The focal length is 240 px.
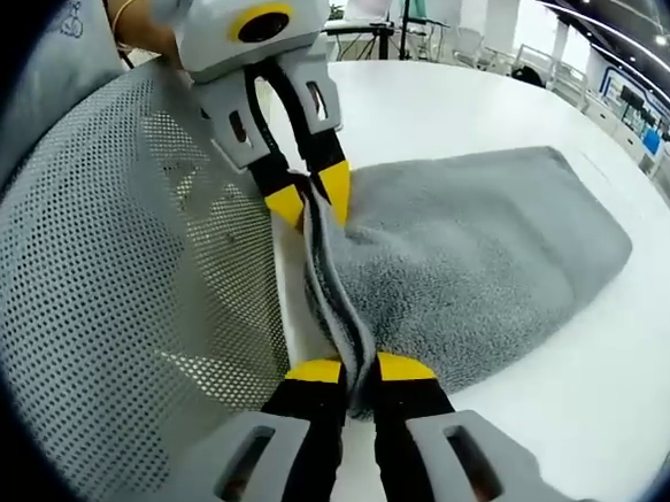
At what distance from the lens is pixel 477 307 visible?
0.128 metres

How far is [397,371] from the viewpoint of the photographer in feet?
0.294

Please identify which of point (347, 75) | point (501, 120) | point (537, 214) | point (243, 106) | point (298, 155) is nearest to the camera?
point (243, 106)

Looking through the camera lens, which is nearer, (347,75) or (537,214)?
(537,214)

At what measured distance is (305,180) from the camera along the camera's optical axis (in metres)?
0.157

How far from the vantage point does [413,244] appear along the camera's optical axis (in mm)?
156

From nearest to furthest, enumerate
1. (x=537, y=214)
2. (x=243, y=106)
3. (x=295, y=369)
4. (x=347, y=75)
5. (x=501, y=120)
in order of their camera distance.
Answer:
(x=295, y=369)
(x=243, y=106)
(x=537, y=214)
(x=501, y=120)
(x=347, y=75)

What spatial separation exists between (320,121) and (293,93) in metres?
0.025

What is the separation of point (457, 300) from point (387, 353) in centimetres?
5.3

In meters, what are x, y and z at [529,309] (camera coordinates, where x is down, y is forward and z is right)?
(0.040, 0.122, 0.129)

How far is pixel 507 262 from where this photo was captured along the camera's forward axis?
0.475 ft

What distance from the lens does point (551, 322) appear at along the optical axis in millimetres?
115

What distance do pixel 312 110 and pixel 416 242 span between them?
110mm

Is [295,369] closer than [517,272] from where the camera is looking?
Yes

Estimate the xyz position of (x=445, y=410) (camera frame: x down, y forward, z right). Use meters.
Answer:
(0.051, 0.059, 0.034)

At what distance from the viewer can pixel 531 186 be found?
7.09 inches

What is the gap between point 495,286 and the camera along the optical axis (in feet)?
0.441

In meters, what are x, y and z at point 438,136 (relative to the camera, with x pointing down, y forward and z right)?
(-0.142, 0.258, 0.125)

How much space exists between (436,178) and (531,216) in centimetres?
9.7

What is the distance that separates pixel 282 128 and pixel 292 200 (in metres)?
0.187

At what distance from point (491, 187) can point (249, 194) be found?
20.9cm

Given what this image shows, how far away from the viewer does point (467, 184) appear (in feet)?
0.589

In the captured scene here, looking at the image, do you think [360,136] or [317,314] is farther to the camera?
[360,136]
